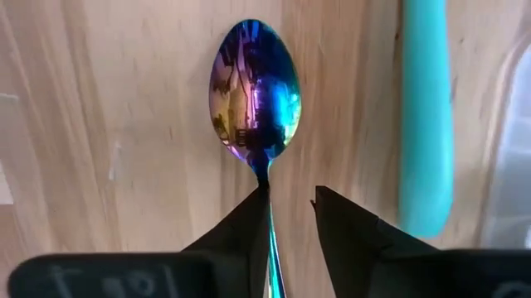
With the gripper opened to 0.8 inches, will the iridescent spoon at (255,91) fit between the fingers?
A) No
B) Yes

A

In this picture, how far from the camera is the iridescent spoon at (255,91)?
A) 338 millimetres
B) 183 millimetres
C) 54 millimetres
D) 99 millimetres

D

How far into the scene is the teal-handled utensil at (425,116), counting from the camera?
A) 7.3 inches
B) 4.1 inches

B

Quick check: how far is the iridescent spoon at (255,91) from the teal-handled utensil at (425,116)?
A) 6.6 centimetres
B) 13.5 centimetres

A

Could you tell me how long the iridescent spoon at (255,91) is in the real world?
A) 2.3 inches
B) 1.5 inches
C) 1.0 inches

A

